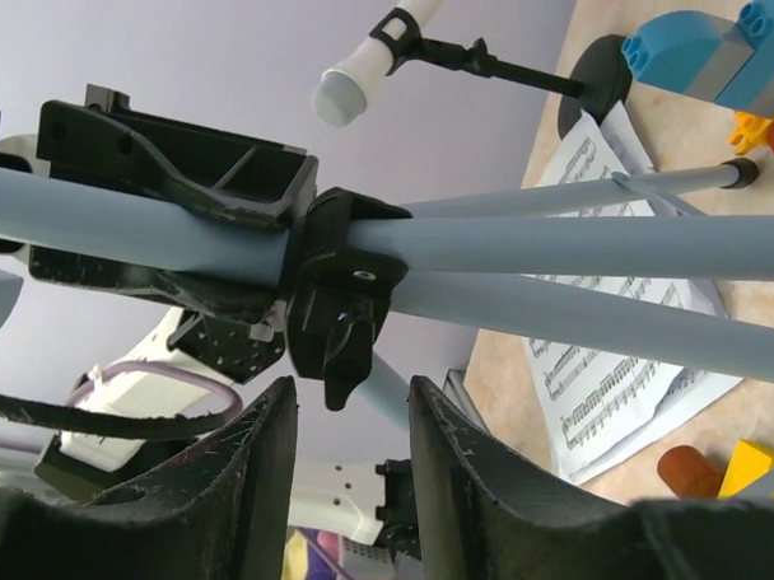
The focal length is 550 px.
Should the photographer's focus distance for the sheet music at [616, 400] be set nearer or farther compared with that for the yellow block at [755, 458]?
Answer: Farther.
If the sheet music at [616, 400] and the yellow block at [755, 458] were lined up directly in front of the lens without changing how far each is from it, which would be at least partly hidden, the sheet music at [616, 400] or the yellow block at [755, 458]?
Answer: The sheet music.
Where would the yellow block at [755, 458] land, top or bottom, once the image is given a quarter-turn counterclockwise?
Answer: Top.
If the camera panned left, would the sheet music at [616, 400]'s distance from the centre of the view grow?
Answer: Yes.
To shift the view from the yellow block at [755, 458] toward the sheet music at [616, 400], should the camera pan right or left?
Answer: Left.
